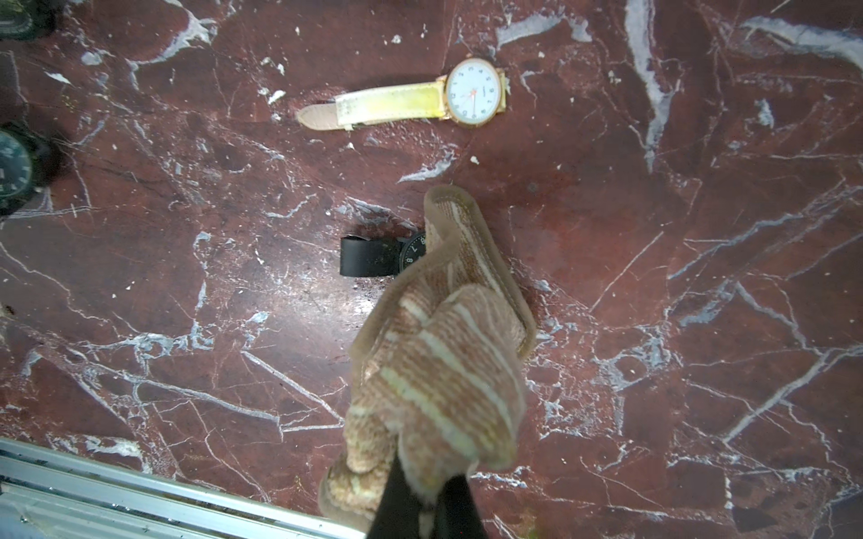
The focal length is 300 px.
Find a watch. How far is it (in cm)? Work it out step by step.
Position in the image: (370, 257)
Opposite edges: (382, 239), (383, 275)
Size in the image = sqrt((383 - 382)^2 + (275 - 239)^2) = 36 px
Actual size: about 2.1 cm
Depth = focal length * actual size / size in the image = 300 * 2.1 / 36 = 17.5 cm
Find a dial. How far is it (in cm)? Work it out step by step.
Position in the image: (474, 88)
Opposite edges: (446, 91), (501, 91)
Size in the image = 501 - 446 = 55 px
Actual size: about 3.0 cm
Depth = focal length * actual size / size in the image = 300 * 3.0 / 55 = 16.4 cm
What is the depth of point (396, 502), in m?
0.065
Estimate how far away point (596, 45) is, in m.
0.161
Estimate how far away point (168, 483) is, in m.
0.273
